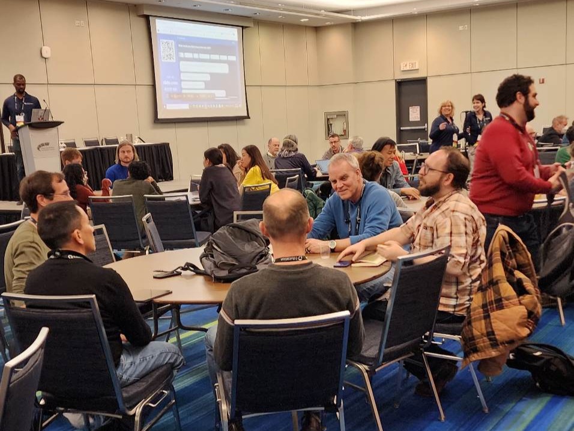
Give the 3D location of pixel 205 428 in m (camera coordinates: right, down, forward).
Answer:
(-0.42, 1.08, 3.02)

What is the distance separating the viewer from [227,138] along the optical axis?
14.1 metres

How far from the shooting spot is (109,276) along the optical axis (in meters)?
2.31

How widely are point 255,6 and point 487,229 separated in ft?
34.0

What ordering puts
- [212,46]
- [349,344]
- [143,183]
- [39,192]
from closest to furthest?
[349,344]
[39,192]
[143,183]
[212,46]

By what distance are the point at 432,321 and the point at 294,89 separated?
44.7 ft

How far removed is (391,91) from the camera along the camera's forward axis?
15.4 m

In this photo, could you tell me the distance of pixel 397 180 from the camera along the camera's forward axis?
19.0ft

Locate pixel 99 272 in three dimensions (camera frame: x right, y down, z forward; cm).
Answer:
(-73, 22, 231)

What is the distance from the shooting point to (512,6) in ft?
44.5

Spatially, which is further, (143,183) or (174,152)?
(174,152)

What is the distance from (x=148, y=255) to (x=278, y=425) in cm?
126

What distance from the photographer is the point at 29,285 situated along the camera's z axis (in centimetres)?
233

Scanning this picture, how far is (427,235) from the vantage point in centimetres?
301

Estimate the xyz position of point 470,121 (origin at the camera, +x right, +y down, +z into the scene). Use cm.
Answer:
(306, -157, 995)

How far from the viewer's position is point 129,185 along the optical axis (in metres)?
5.89

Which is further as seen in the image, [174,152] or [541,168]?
[174,152]

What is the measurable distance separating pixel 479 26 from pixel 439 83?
1.57 m

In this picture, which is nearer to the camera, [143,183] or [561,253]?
[561,253]

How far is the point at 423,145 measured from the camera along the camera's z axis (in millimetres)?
13375

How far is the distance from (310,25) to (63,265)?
47.6 feet

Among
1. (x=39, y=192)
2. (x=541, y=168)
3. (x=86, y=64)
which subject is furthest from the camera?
(x=86, y=64)

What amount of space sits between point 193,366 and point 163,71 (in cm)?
980
